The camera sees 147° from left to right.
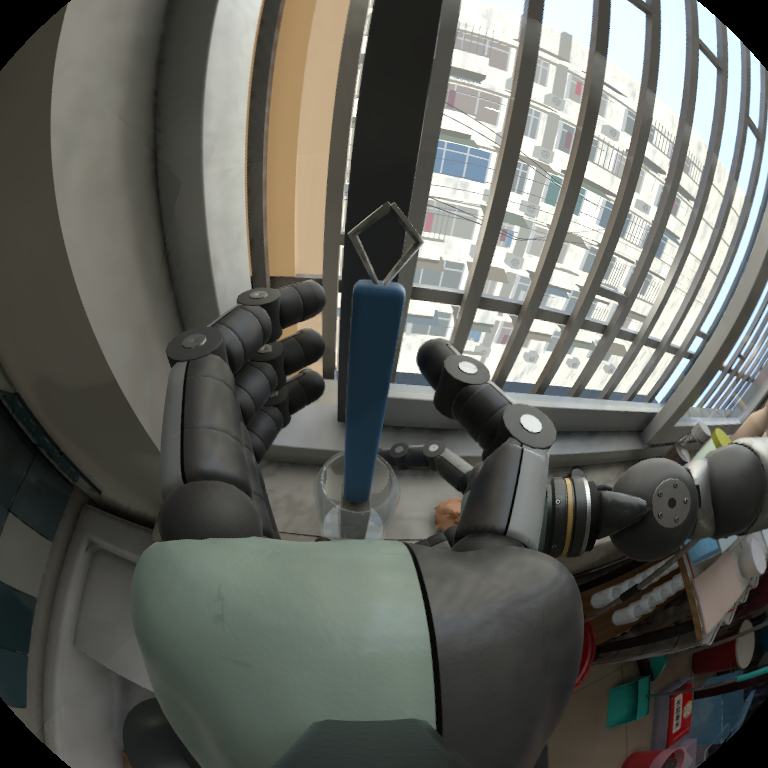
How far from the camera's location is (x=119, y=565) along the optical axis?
258 millimetres

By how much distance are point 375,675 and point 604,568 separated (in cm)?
172.9

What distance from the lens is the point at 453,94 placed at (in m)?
6.606

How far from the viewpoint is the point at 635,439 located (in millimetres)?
399

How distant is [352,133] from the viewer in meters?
7.990

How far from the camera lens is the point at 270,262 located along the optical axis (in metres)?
0.393

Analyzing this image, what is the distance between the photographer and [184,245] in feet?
0.548

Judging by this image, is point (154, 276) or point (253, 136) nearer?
point (154, 276)

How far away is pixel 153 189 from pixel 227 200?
62 millimetres

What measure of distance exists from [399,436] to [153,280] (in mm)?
306

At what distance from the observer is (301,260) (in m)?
0.438

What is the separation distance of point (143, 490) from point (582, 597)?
133.0 cm

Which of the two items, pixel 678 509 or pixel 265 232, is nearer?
pixel 678 509

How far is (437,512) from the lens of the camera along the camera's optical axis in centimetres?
30.9

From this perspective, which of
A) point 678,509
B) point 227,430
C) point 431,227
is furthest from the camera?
point 431,227

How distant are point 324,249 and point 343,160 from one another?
0.123 meters

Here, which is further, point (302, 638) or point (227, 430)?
point (227, 430)

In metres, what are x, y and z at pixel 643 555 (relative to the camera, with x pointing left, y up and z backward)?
(-0.171, -0.113, -0.120)

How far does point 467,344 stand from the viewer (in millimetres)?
14902

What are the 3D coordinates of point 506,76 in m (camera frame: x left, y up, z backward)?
(-4.546, 11.412, -6.123)

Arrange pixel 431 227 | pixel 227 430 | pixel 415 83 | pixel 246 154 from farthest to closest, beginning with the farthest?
pixel 431 227 → pixel 246 154 → pixel 415 83 → pixel 227 430

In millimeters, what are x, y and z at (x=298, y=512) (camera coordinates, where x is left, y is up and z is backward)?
(96, -145, -306)

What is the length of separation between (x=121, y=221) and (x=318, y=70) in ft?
1.277
